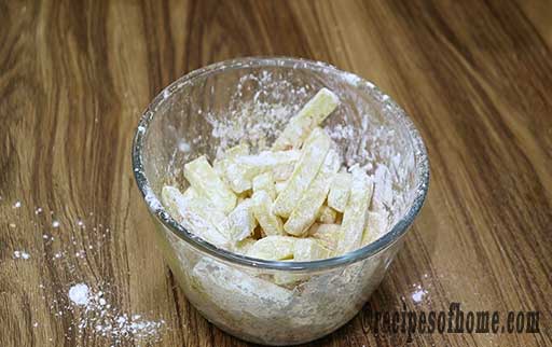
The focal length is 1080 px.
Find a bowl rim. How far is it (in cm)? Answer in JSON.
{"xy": [267, 263], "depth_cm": 61.7}
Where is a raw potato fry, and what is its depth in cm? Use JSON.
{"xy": [237, 290], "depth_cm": 64.0}
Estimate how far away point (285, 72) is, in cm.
79.5
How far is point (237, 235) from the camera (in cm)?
68.0
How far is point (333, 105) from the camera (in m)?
0.767
